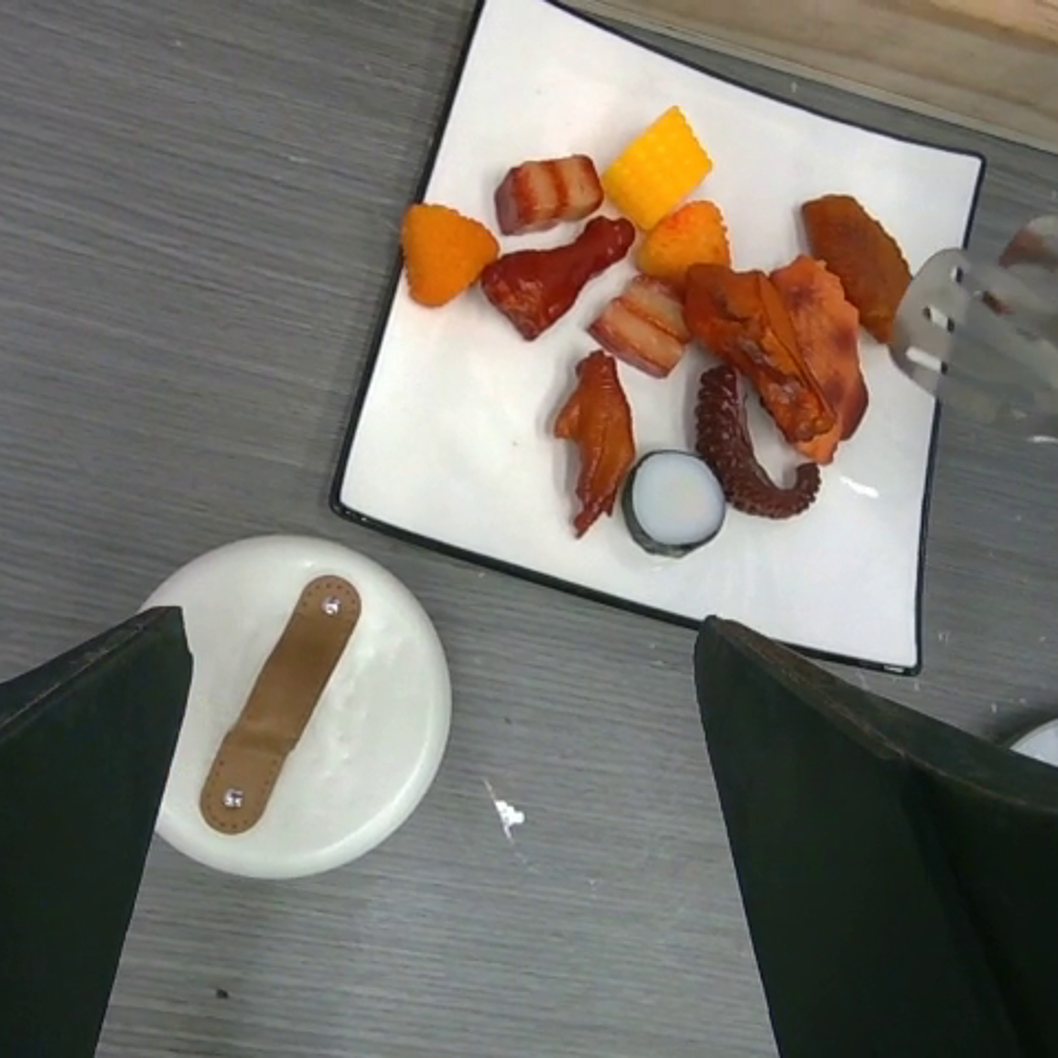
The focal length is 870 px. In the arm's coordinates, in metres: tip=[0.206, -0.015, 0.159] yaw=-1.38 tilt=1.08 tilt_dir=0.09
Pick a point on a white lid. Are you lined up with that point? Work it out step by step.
White lid: at (386, 728)
Where the gripper would land if lowered straight down: (372, 660)
Gap right in the picture ≈ 0.005 m
Gap up in the picture ≈ -0.020 m
Picture right, in the arm's axes = (cos(yaw), sin(yaw)) = (cos(-1.38), sin(-1.38)) = (0.190, -0.982)
Picture up, in the arm's axes = (-sin(yaw), cos(yaw)) = (0.982, 0.190)
Move = gap right × picture right + gap up × picture up = 0.005 × (0.190, -0.982) + (-0.020) × (0.982, 0.190) = (-0.019, -0.009) m
Target = tip + move = (0.206, -0.015) + (-0.019, -0.009) = (0.187, -0.024) m
Length of the move = √((-0.019)² + (-0.009)²) = 0.021 m
Lined up (within 0.02 m)? 0.021 ≥ 0.02, so no
